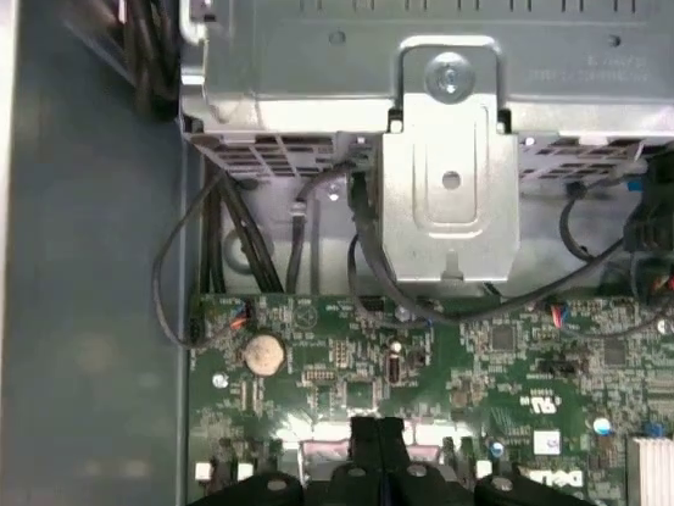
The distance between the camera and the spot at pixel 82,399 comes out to 14.6 cm.
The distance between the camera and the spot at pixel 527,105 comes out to 17.2 cm.
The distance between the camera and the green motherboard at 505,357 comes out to 24.8 cm.
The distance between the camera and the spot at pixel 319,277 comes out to 26.6 cm.
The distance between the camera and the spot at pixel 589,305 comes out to 24.8 cm.
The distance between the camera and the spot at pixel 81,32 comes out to 14.9 cm.
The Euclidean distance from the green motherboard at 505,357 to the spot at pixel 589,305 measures 5.2 cm.
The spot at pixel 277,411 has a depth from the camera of 24.9 cm.
